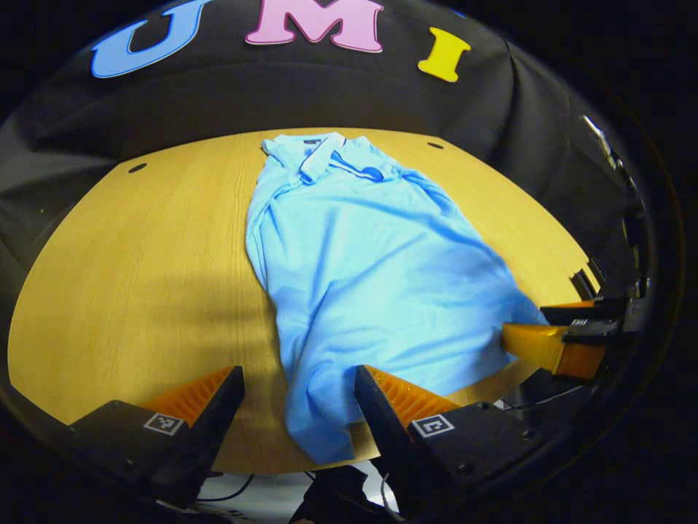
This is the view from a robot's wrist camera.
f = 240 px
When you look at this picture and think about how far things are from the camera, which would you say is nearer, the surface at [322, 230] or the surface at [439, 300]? The surface at [439, 300]
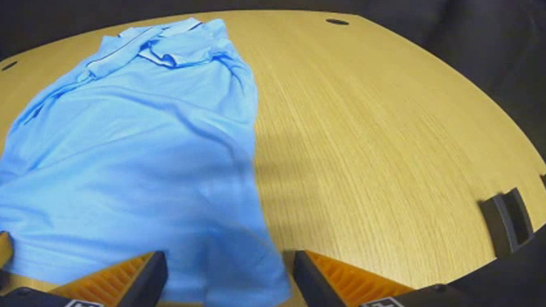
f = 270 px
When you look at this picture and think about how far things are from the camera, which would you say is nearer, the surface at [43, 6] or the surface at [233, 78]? The surface at [233, 78]
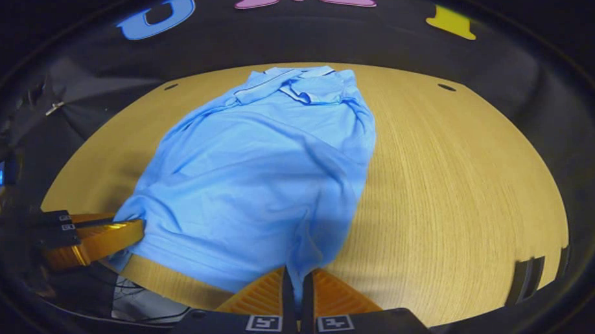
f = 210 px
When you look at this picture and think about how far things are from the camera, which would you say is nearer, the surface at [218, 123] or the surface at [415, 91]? The surface at [218, 123]
